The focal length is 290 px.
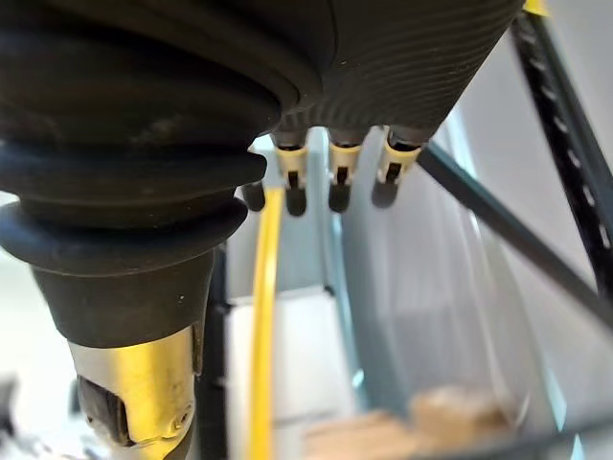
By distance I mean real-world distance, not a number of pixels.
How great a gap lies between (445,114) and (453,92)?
0.01 meters

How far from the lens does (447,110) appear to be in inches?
3.46

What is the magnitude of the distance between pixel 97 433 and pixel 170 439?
18 mm

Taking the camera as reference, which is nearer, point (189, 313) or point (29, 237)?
point (29, 237)

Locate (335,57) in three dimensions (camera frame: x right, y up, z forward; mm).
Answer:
(8, 39, 62)

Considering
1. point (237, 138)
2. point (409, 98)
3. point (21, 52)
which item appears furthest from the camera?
point (409, 98)

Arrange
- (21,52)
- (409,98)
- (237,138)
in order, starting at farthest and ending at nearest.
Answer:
(409,98)
(237,138)
(21,52)

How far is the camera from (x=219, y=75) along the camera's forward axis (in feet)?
0.15

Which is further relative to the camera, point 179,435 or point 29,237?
point 179,435

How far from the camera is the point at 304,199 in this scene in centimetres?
17.5

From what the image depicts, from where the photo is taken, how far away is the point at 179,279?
0.203 ft

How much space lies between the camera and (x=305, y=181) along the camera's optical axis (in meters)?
0.16

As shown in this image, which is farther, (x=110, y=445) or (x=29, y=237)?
(x=110, y=445)

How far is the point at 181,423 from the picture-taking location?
0.08m

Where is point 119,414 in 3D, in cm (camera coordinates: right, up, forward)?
(-4.3, -4.2, 7.0)

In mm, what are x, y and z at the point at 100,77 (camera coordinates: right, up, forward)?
(-26, 21, 37)

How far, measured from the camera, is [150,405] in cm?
7.2

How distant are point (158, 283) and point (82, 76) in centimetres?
3.7

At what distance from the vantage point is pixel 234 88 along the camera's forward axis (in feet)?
0.16

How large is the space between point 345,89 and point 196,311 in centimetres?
6.8

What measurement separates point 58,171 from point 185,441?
83 millimetres

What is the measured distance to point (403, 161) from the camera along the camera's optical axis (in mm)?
133

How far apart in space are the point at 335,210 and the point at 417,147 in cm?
7.7
